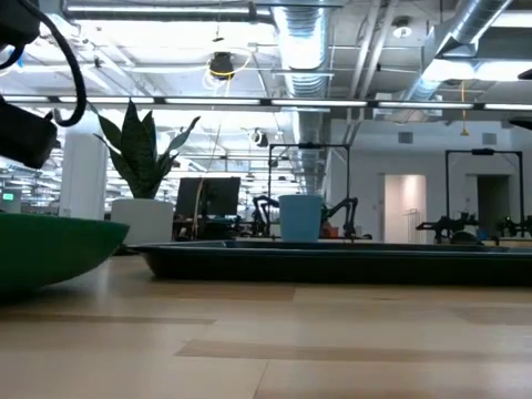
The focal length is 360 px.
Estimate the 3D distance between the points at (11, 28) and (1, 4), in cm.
1.6
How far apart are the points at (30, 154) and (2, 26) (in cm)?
10.6
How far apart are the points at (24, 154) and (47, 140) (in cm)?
2.5
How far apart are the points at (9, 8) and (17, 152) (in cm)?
12.0
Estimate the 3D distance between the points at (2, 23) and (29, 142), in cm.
9.3
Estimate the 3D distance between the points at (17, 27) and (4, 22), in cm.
0.9
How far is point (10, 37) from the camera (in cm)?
29.3
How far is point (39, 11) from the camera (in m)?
0.30
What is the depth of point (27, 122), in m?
0.32
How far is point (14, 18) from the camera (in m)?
0.28
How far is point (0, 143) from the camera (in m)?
0.32
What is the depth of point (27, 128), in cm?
31.4
